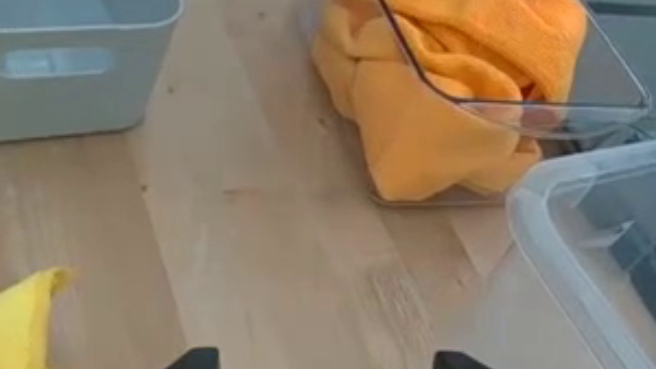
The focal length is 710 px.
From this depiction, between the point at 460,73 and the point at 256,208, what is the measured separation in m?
0.14

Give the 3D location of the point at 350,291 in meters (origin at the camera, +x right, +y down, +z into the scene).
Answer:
(0.012, 0.059, 0.387)

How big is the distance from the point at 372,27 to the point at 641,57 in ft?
7.65

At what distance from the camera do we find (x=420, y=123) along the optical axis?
411mm

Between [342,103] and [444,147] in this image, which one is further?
[342,103]

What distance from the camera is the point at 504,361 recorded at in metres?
0.29

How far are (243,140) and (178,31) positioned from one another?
103 millimetres

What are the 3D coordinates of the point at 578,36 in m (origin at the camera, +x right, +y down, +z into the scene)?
(0.150, -0.089, 0.452)

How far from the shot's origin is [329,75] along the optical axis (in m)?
0.47

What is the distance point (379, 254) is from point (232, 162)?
0.10m

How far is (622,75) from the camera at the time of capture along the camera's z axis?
17.46 inches

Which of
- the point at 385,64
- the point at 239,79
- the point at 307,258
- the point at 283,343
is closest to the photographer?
the point at 283,343

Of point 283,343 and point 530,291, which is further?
point 283,343

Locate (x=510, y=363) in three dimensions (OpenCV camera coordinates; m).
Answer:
(0.072, 0.072, 0.284)

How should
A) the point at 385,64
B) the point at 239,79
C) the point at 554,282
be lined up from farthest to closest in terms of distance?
the point at 239,79, the point at 385,64, the point at 554,282

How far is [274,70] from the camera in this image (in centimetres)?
49.1

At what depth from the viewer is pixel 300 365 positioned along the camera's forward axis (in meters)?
0.34

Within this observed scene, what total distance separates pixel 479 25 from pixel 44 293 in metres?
0.29

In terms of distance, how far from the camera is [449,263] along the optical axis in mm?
427

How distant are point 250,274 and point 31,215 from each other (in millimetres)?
117

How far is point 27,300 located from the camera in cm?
25.5

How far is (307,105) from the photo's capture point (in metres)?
0.48

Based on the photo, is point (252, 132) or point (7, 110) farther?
point (252, 132)
